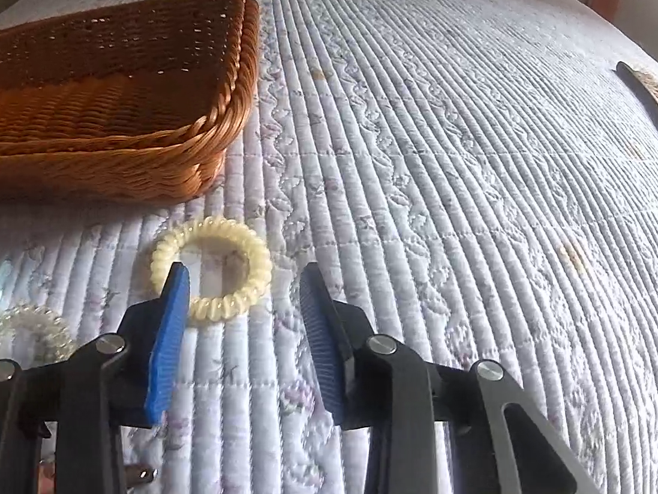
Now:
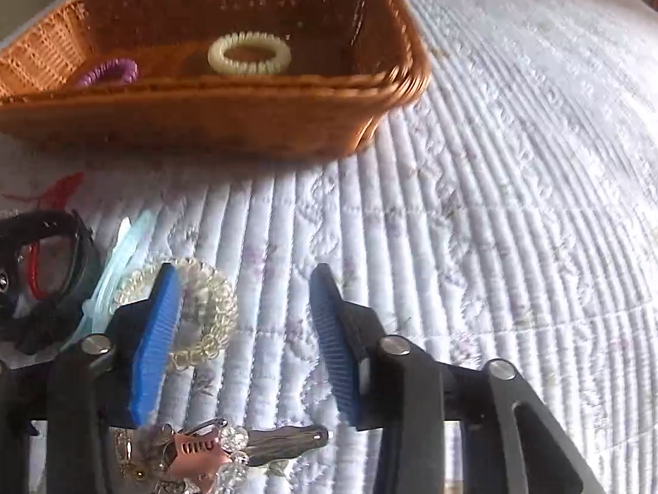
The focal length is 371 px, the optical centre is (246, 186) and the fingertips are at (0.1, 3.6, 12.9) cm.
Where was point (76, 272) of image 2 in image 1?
out of view
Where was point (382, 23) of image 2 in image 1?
[229, 59]
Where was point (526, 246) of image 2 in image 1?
[383, 285]
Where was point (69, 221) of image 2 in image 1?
out of view
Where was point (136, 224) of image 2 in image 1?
out of view
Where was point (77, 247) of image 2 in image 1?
out of view
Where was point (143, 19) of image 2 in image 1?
[31, 60]
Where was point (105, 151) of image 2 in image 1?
out of view
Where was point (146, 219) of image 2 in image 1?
[6, 269]
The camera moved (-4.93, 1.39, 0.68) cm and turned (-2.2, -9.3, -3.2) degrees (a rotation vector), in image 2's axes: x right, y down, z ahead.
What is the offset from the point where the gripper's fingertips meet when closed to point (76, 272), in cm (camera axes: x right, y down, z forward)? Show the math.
In image 1: out of view, so can't triangulate
Depth by eye ≈ 14.0 cm
Right of the camera ≈ -7.1 cm
Down from the camera ≈ 3.6 cm
From the fingertips = (right, down, depth) - fingertips = (-7.1, 3.6, 14.0) - (0.1, 3.6, 12.9) = (-7.2, 0.0, 1.1) cm
Between the fingers? no
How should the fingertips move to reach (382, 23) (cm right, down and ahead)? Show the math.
In image 1: (229, 59)
Lens distortion: too large to triangulate
Depth by eye ≈ 18.1 cm
Right of the camera ≈ 7.5 cm
Down from the camera ≈ -9.0 cm
From the fingertips = (right, down, depth) - fingertips = (7.5, -9.0, 18.1) - (0.1, 3.6, 12.9) = (7.4, -12.6, 5.2) cm
Between the fingers? no
